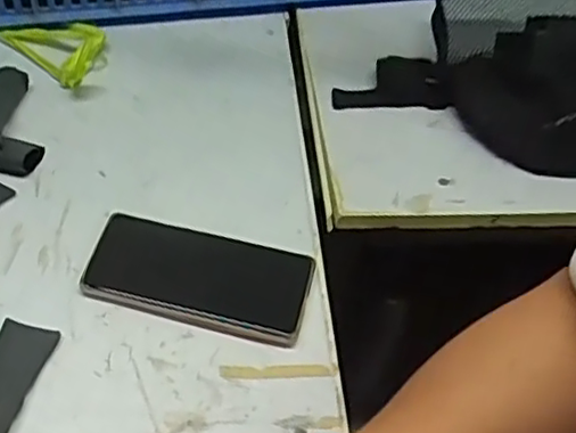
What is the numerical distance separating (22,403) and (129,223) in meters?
0.163

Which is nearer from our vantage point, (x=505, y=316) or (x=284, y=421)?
(x=505, y=316)

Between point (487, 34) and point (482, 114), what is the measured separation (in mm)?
133

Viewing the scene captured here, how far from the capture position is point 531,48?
0.593 m

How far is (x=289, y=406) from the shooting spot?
0.467 m

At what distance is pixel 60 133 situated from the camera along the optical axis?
600mm

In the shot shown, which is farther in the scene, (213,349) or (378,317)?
(378,317)

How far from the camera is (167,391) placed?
46.4cm

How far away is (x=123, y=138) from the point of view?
0.606m

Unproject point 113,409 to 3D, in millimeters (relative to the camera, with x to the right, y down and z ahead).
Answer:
(-115, 127, 450)

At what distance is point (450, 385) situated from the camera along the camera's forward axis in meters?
0.342

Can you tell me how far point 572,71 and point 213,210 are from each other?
0.291 meters

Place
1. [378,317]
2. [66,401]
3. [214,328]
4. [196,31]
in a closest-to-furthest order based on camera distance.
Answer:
1. [66,401]
2. [214,328]
3. [196,31]
4. [378,317]

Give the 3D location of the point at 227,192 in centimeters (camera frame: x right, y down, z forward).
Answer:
(-5.0, -1.9, 57.6)

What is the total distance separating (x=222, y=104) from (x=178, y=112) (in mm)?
41

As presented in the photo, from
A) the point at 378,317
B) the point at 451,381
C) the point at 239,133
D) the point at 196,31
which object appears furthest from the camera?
the point at 378,317

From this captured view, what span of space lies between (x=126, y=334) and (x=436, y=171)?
29.8 centimetres

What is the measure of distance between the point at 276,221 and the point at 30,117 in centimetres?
23.6

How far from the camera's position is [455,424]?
326 millimetres

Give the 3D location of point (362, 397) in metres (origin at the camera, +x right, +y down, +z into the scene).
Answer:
(0.113, 0.276, 1.089)

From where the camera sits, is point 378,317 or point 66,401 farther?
point 378,317

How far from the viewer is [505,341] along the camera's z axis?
0.354m

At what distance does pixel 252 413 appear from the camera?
1.509 feet
